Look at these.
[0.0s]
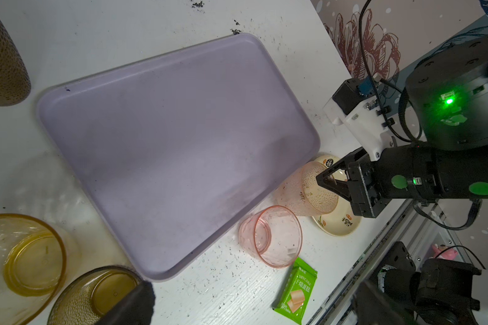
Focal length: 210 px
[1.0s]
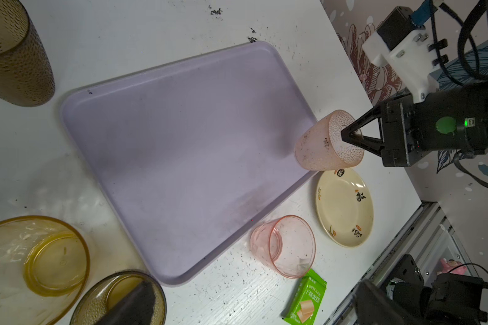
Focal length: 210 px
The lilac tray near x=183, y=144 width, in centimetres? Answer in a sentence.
Measured across, the lilac tray near x=183, y=144 comes to 38.5 centimeters.
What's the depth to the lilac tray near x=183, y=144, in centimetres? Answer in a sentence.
The camera depth at the lilac tray near x=183, y=144 is 31.9 centimeters.
